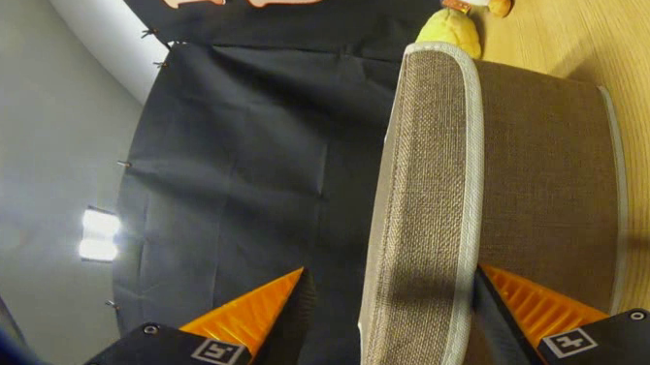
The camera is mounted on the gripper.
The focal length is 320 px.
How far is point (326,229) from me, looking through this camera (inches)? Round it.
About 41 in

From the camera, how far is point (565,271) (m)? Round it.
About 0.15 m

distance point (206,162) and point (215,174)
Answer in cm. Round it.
About 7 cm

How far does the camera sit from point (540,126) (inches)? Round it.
About 7 in

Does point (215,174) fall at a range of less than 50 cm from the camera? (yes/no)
No

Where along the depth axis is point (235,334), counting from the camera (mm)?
About 95 mm

